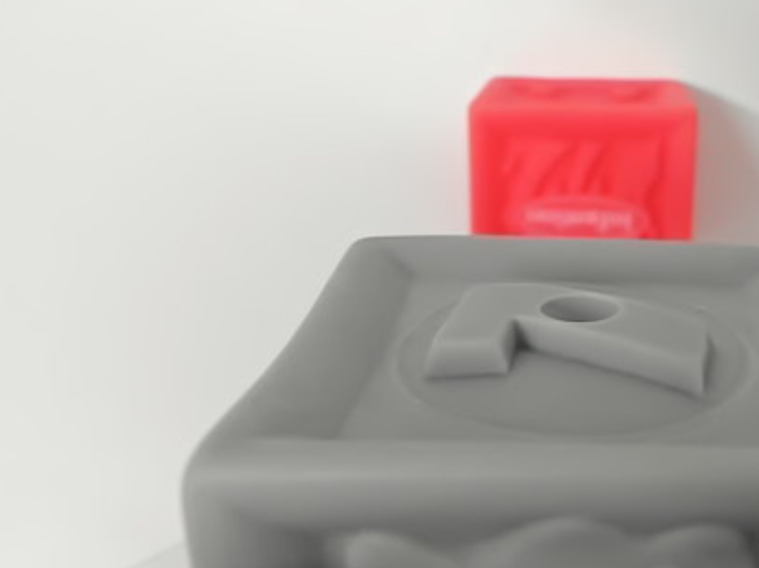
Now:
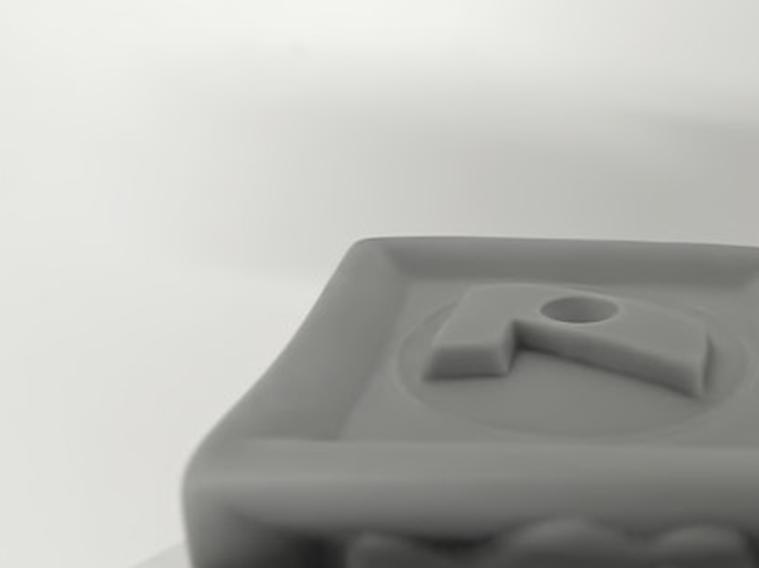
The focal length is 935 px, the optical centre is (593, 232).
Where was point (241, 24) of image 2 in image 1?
out of view
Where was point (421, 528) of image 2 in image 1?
moved
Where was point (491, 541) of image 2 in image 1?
moved
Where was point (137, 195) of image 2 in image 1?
out of view
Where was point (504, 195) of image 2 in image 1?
out of view
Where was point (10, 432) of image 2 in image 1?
out of view
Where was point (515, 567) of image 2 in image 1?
moved
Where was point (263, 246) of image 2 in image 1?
out of view
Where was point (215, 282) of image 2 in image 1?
out of view
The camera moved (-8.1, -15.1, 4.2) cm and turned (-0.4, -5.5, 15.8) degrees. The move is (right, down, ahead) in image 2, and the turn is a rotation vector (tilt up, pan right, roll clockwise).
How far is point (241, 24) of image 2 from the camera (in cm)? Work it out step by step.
Match in image 1: out of view, so can't triangulate
Depth ≈ 18.0 cm
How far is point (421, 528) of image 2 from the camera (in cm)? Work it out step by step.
Match in image 1: it moved, so can't triangulate
Depth ≈ 6.9 cm
